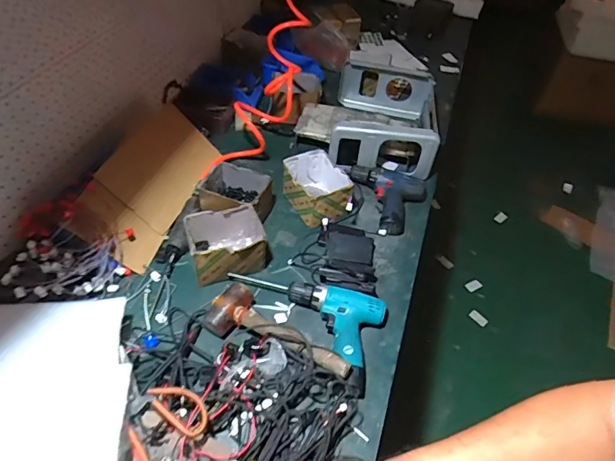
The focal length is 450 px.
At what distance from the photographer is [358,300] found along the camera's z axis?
0.853 meters

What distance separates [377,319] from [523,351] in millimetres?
1160

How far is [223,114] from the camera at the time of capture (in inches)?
48.79

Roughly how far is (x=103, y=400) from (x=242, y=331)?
253mm

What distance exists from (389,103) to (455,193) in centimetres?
97.8

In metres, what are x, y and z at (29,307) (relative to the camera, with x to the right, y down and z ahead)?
(-0.461, 0.128, 0.750)

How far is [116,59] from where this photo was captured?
0.982 meters

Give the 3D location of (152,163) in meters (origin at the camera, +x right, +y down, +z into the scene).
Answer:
(-0.374, -0.162, 1.092)

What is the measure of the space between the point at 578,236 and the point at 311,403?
185.6 cm

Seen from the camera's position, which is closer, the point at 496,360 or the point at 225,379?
the point at 225,379

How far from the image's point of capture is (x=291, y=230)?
103.9 centimetres

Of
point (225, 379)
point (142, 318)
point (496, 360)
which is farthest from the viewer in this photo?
point (496, 360)

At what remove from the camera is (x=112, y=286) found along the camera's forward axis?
2.860ft

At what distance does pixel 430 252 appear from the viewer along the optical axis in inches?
78.35

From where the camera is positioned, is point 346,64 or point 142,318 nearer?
point 142,318

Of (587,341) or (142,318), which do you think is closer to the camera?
(142,318)

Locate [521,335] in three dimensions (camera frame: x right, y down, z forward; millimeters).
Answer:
(839, 413, 1777)

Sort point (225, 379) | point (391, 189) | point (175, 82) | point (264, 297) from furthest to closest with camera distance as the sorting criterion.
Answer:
point (175, 82) → point (391, 189) → point (264, 297) → point (225, 379)

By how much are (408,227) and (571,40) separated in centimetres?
199.7

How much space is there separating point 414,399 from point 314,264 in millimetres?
969

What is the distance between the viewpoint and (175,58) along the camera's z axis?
3.961 feet

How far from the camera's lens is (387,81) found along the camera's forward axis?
1317mm

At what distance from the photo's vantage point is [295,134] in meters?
1.223
